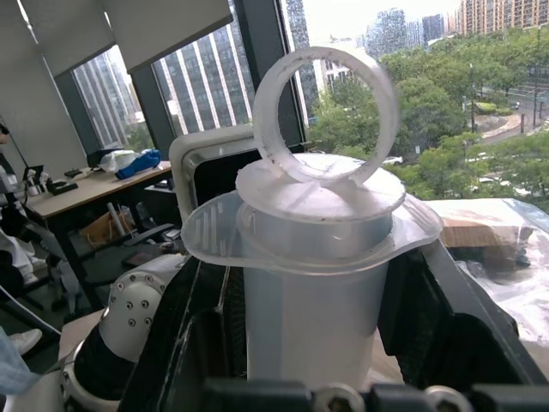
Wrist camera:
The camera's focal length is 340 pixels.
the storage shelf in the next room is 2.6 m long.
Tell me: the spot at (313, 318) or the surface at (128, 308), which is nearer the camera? In this photo, of the spot at (313, 318) and the surface at (128, 308), the one closer to the camera is the spot at (313, 318).
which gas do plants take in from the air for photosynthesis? carbon dioxide
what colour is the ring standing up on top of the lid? white
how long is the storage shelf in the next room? the storage shelf is 2.6 m long.
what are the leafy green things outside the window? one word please trees
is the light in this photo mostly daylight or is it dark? mostly daylight
